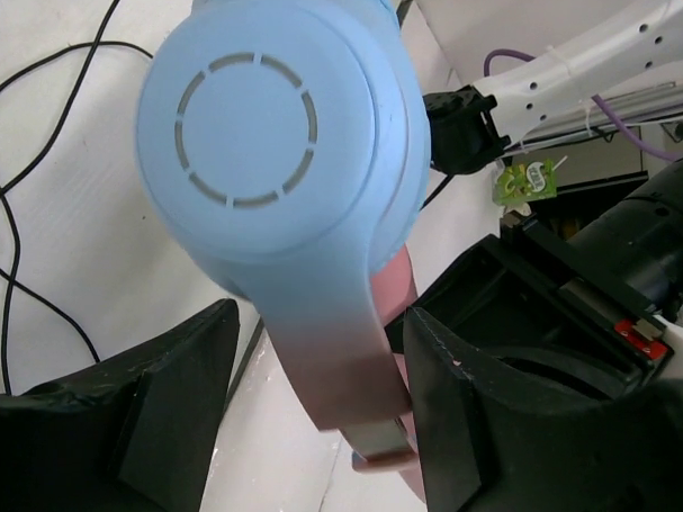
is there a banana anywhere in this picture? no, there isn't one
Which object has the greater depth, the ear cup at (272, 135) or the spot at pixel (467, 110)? The spot at pixel (467, 110)
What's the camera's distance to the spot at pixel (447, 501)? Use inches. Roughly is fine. 3 in
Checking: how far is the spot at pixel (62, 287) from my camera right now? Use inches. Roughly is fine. 11 in
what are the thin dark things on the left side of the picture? black cables
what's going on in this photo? a pair of blue and pink headphones is up close by black gripper fingers, with loose black cables on a pale surface and other robot parts on the right.
